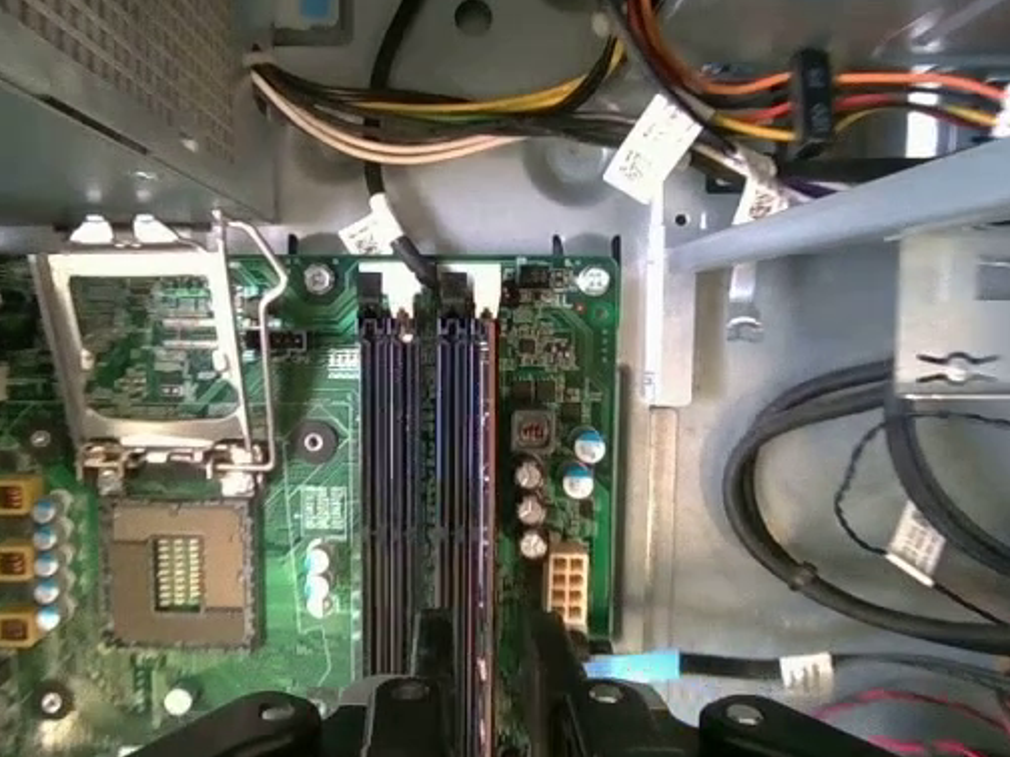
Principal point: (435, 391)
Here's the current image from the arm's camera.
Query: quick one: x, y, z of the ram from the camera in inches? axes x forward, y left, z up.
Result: [7.9, -0.5, -1.0]
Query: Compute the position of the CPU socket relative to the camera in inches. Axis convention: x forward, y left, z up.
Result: [8.5, 2.8, -2.0]
